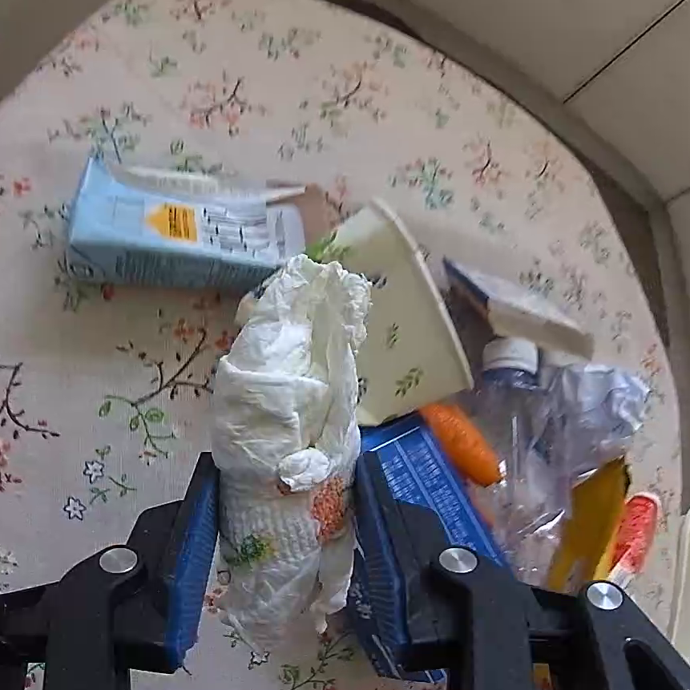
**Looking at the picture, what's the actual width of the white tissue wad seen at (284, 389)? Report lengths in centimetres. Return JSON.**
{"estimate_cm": 3.2}

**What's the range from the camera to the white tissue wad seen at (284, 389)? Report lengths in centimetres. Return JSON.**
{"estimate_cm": 10.1}

